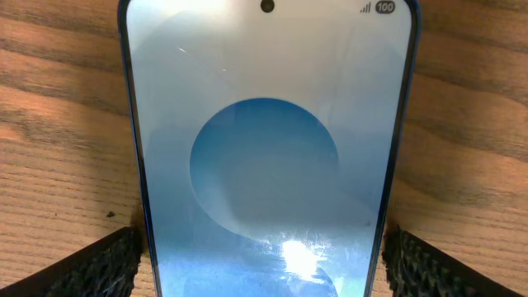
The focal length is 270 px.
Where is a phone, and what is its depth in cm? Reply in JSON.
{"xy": [268, 79], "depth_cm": 7.5}
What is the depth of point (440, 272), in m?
0.070
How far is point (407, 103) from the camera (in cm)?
8.1
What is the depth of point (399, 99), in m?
0.078
